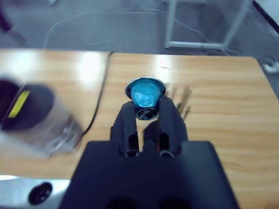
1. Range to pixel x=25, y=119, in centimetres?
23.9 centimetres.
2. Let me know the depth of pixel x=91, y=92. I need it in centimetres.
48.0 centimetres.
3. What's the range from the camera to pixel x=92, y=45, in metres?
1.879 metres.
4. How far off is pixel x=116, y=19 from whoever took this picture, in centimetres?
224.0 centimetres.
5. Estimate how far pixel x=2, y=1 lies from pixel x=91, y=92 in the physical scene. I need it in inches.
145.2 inches.
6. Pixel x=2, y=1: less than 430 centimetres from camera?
Yes.
